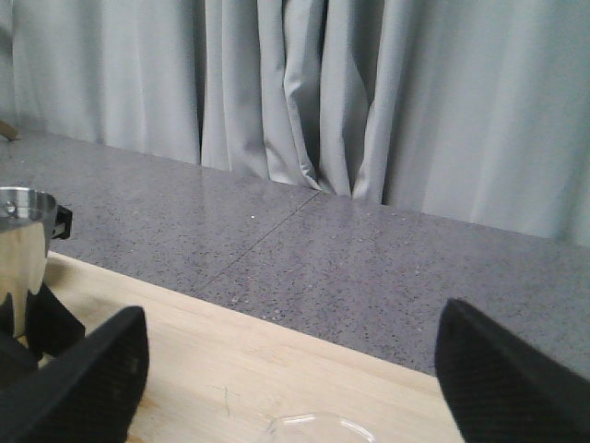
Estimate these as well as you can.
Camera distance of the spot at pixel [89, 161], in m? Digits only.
0.675
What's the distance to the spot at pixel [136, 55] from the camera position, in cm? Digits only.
68.3
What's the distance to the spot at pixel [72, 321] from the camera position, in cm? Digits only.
21.4
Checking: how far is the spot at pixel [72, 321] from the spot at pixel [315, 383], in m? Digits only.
0.135
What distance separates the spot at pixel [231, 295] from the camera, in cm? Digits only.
37.2
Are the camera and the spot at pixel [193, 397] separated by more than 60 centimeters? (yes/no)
no
